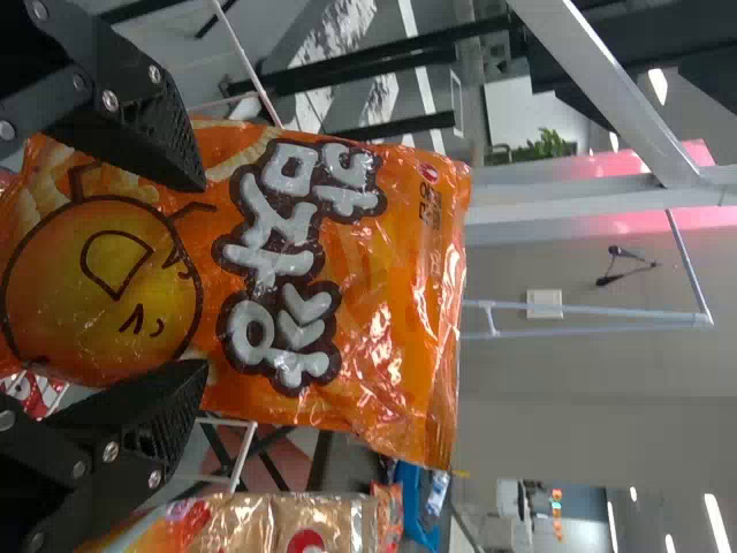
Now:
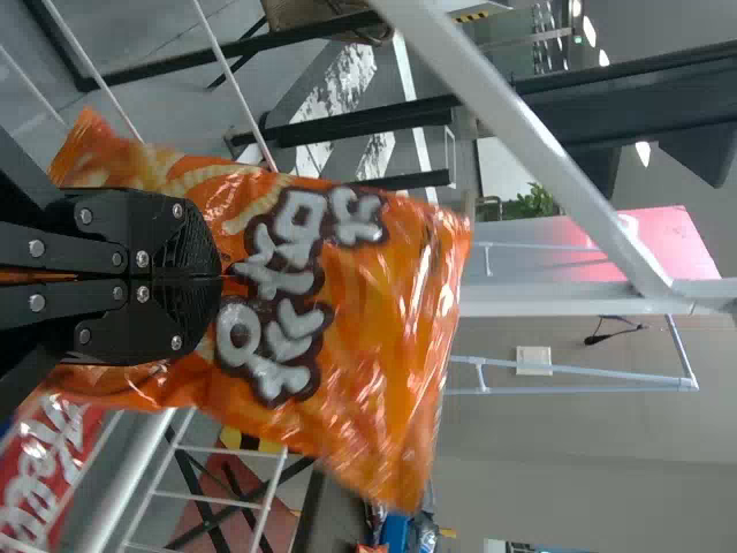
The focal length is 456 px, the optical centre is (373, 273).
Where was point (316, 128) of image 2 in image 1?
[315, 71]
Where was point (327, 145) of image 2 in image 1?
[328, 93]
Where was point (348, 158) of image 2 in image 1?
[350, 106]
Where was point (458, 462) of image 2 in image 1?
[470, 405]
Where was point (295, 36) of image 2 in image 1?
out of view
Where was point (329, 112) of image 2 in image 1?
[328, 57]
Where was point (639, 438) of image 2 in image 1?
[651, 375]
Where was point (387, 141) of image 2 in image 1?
[390, 88]
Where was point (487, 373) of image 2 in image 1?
[497, 317]
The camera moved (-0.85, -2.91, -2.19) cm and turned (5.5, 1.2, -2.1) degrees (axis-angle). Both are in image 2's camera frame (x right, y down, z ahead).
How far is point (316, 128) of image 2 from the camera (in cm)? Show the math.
In image 1: (315, 71)
Lens distortion: small
Corrected for the turn = (315, 71) rotated by (-5.5, -1.2, 2.1) degrees = (314, 119)
Parallax in y = 119 - 128 = -9 px, too small to triangulate
Depth by eye ≈ 188.3 cm
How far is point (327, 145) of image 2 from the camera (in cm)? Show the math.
In image 1: (328, 93)
Lens distortion: small
Corrected for the turn = (328, 93) rotated by (-5.5, -1.2, 2.1) degrees = (326, 140)
Parallax in y = 140 - 145 = -5 px, too small to triangulate
Depth by eye ≈ 293.2 cm
